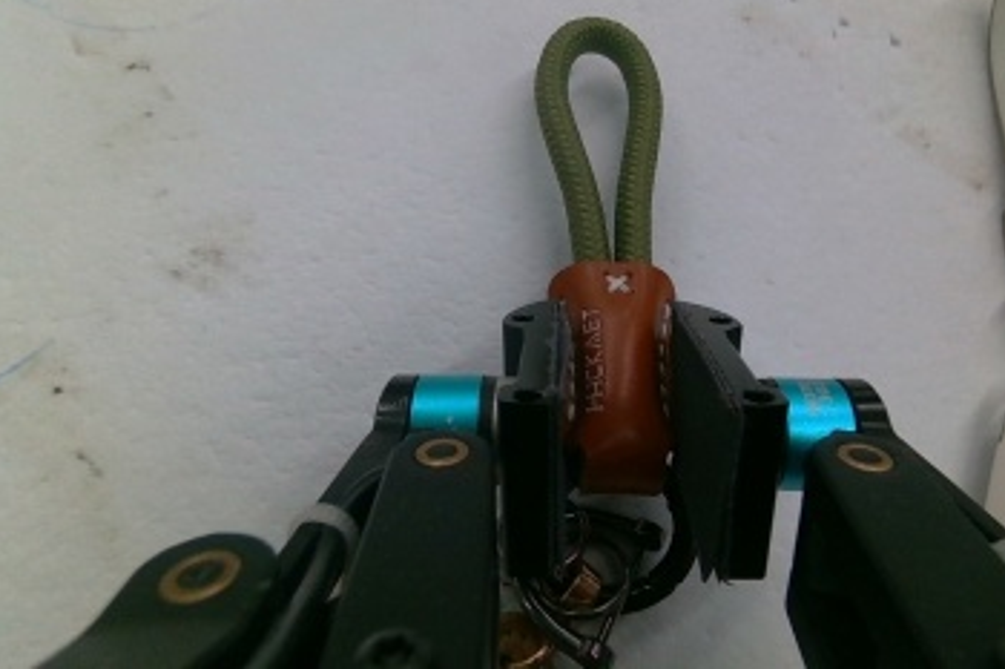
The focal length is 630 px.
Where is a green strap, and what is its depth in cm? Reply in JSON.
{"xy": [590, 35], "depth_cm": 12.7}
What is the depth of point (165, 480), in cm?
10.7
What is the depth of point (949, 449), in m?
0.121
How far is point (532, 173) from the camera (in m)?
0.138
